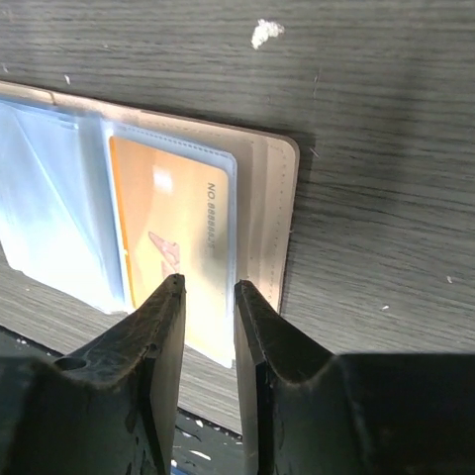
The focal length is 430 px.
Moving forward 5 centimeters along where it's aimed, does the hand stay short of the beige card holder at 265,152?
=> no
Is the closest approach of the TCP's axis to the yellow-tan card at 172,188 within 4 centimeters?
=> yes
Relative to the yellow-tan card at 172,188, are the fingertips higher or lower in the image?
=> lower
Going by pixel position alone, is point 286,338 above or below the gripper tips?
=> below
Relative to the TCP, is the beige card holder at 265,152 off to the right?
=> yes
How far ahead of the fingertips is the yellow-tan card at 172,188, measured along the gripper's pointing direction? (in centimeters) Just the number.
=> 2.9
